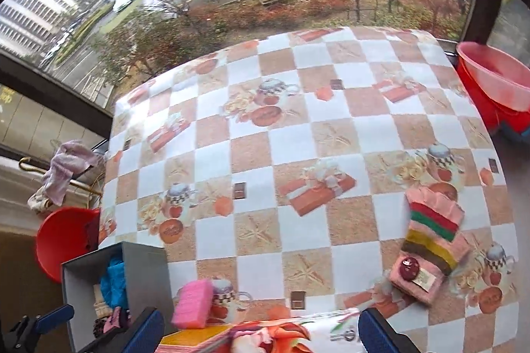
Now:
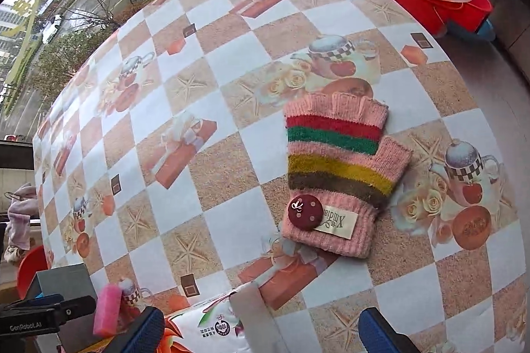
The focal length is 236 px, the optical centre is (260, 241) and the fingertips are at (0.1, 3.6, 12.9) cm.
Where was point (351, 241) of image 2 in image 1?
[427, 293]
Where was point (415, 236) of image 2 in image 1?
[458, 298]
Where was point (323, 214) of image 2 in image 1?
[418, 272]
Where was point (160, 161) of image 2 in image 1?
[298, 191]
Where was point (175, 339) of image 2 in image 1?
[301, 341]
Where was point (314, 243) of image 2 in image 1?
[408, 289]
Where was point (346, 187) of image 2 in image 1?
[433, 259]
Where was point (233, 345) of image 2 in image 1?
[353, 349]
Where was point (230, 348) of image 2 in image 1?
[350, 351]
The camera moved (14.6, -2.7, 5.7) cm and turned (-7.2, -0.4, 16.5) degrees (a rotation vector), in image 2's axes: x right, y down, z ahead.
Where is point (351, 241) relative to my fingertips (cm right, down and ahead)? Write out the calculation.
In image 1: (427, 293)
Lens distortion: too large to triangulate
Depth by eye ≈ 18.2 cm
Right of the camera ≈ 7.4 cm
Down from the camera ≈ 0.0 cm
From the fingertips = (right, down, depth) - fingertips = (7.4, 0.0, 18.2) - (0.1, 3.6, 12.9) = (7.3, -3.6, 5.3) cm
Between the fingers? no
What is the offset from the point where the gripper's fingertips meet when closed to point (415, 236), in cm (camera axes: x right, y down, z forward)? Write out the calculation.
In image 1: (458, 298)
Lens distortion: too large to triangulate
Depth by eye ≈ 18.1 cm
Right of the camera ≈ 14.0 cm
Down from the camera ≈ -0.4 cm
From the fingertips = (right, down, depth) - fingertips = (14.0, -0.4, 18.1) - (0.1, 3.6, 12.9) = (13.9, -4.0, 5.2) cm
Between the fingers? no
